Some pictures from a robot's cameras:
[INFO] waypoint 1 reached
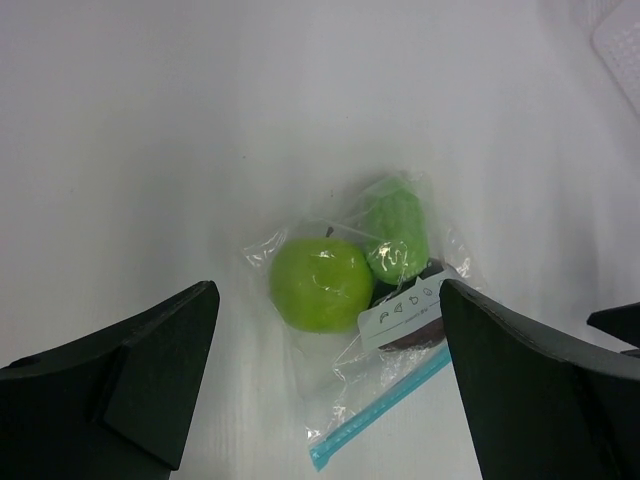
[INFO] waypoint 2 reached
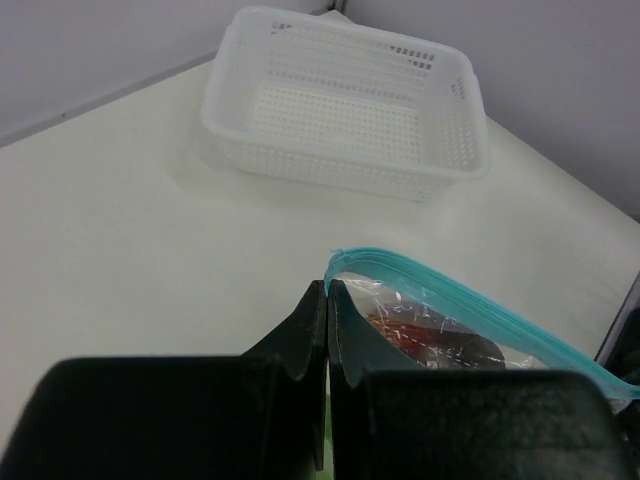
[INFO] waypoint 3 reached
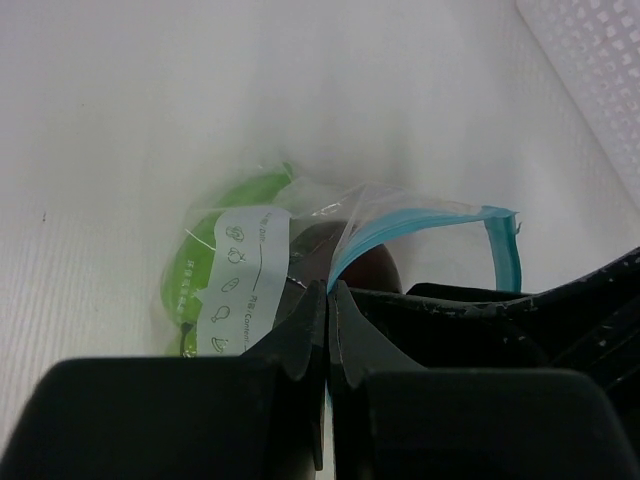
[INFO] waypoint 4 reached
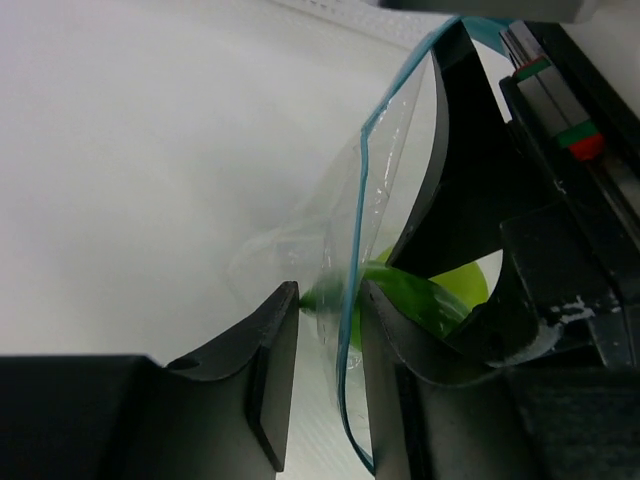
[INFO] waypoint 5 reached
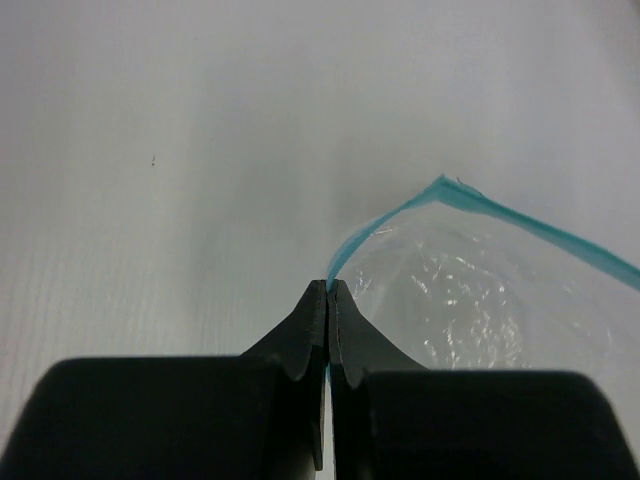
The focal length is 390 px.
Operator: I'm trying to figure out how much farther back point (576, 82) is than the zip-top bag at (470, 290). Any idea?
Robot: ~4.3 centimeters
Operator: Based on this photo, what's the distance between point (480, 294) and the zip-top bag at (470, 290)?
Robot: ~0.8 centimeters
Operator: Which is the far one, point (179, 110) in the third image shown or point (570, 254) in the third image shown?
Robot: point (570, 254) in the third image shown
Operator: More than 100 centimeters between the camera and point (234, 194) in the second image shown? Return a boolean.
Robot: false
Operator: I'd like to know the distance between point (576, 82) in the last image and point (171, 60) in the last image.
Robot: ~29.5 centimeters
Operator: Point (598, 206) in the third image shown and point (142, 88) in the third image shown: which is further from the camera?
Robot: point (598, 206) in the third image shown
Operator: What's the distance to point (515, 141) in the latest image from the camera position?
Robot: ~28.3 centimeters
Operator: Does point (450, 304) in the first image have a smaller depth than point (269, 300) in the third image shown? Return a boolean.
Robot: true
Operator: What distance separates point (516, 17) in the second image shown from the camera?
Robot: ~59.5 centimeters
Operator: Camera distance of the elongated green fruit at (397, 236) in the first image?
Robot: ~29.2 centimeters
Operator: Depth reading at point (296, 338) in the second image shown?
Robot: ~9.0 centimeters
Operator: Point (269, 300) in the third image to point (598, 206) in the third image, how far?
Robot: ~30.5 centimeters
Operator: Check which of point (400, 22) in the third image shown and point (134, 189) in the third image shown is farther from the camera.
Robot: point (400, 22) in the third image shown
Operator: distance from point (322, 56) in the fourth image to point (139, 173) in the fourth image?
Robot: ~19.9 centimeters
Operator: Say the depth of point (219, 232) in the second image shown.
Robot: ~47.4 centimeters
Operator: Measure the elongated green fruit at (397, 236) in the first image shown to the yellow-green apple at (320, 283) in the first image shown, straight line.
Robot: ~6.9 centimeters
